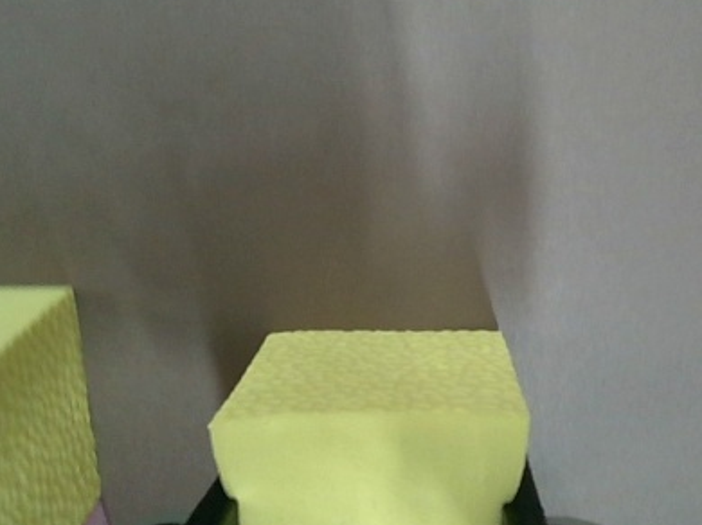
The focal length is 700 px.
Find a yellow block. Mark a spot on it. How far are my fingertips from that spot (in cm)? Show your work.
Where the fingertips would meet: at (379, 506), depth ~ 16.4 cm
Yellow block: at (373, 479), depth ~ 12.5 cm
Ahead = object depth - fingertip depth = 12.5 - 16.4 = -3.9 cm
Right of the fingertips ~ 0.1 cm
Down from the fingertips ~ -2.0 cm
Total distance = sqrt(ahead**2 + right**2 + down**2) = sqrt((-3.9)**2 + 0.1**2 + (-2.0)**2) = 4.4 cm
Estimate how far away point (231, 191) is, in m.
0.169
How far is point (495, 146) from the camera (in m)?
0.171
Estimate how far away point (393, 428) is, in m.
0.124
